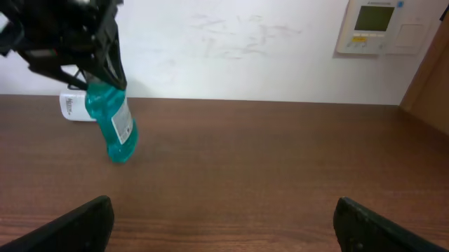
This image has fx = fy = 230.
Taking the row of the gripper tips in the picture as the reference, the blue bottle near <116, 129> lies above it.
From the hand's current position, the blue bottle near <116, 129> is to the left.
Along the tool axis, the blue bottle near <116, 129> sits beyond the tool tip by 23 cm.
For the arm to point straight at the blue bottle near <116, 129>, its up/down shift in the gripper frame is 8 cm down.
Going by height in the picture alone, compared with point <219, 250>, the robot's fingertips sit higher.
